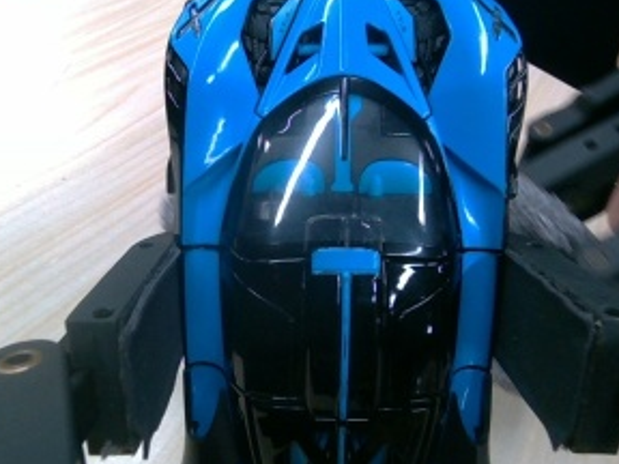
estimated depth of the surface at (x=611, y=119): 6 inches
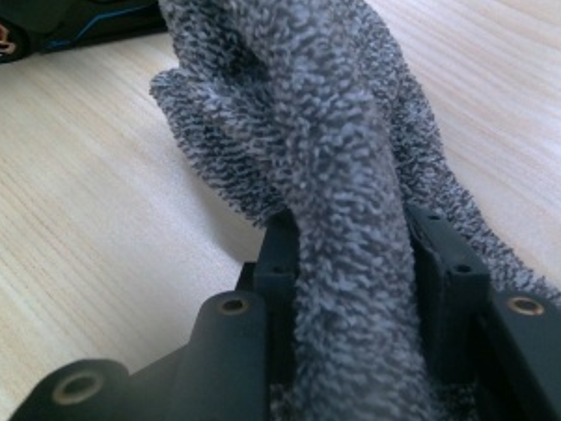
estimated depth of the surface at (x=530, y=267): 4 inches
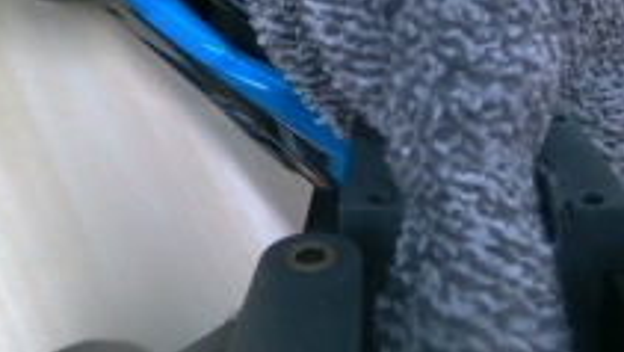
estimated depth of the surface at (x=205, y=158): 6 inches
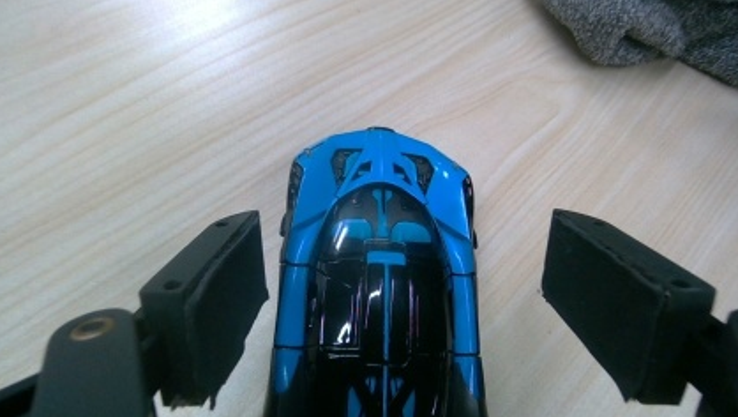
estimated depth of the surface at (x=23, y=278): 5 inches
